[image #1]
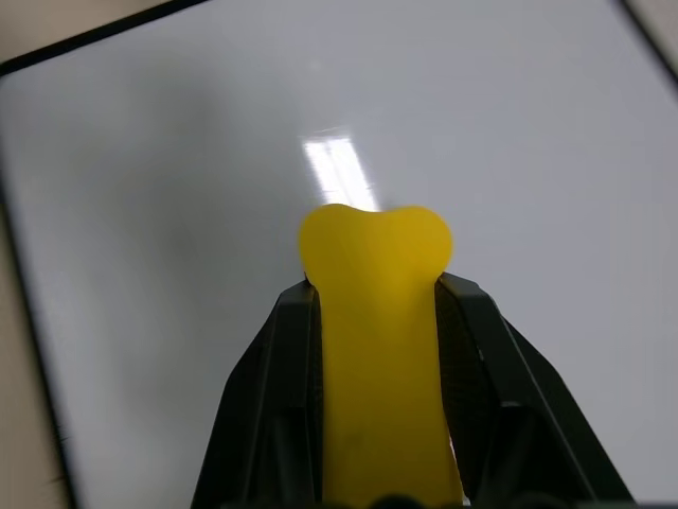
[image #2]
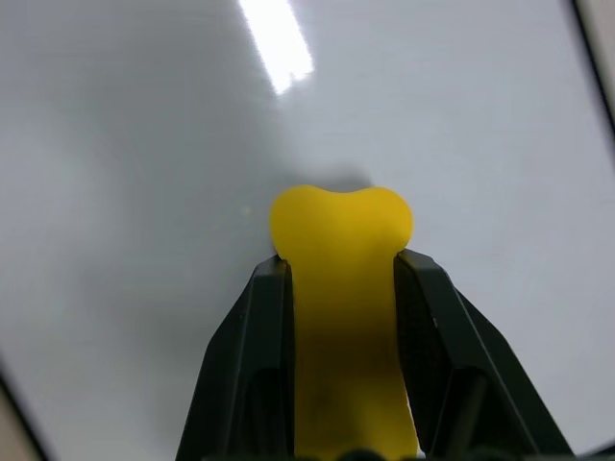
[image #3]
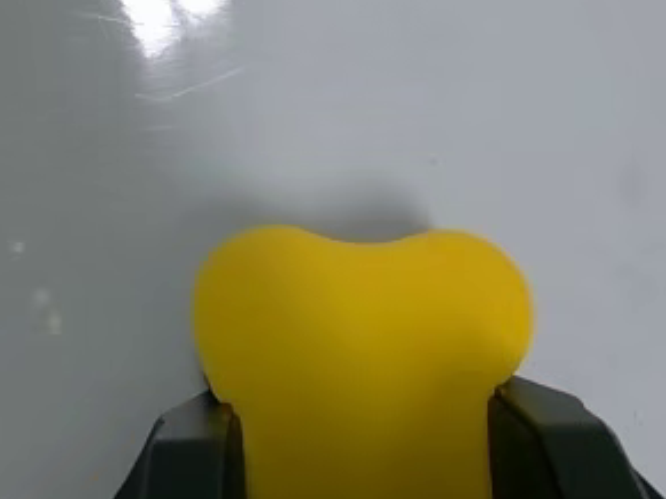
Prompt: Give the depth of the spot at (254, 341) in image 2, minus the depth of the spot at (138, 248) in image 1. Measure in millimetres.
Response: -48mm

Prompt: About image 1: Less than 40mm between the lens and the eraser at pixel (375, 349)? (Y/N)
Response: N

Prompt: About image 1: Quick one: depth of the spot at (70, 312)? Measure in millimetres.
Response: about 110mm

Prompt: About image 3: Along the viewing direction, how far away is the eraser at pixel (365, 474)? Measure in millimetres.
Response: about 86mm

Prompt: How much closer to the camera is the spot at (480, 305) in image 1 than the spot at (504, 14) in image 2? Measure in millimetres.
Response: 25mm

